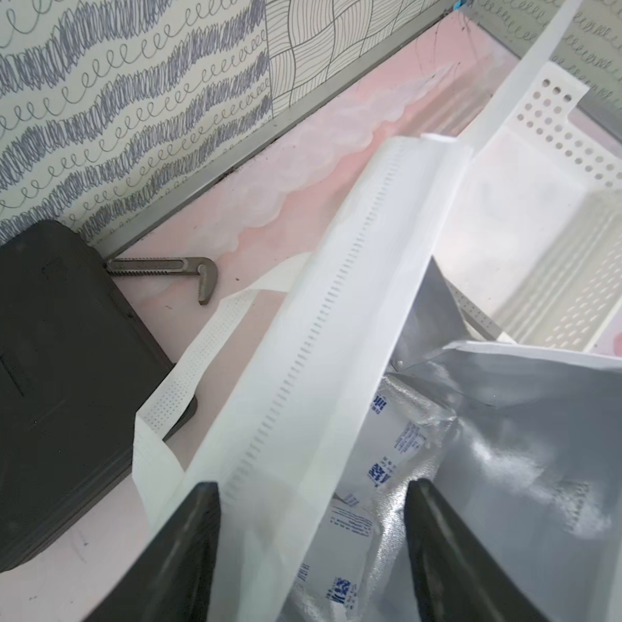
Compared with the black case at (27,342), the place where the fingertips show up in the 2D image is lower.
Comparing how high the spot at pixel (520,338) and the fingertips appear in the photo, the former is higher.
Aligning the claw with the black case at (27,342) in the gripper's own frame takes 25.1 centimeters to the left and 8.0 centimeters down.
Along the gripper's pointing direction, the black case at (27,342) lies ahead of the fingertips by 19.8 centimeters.
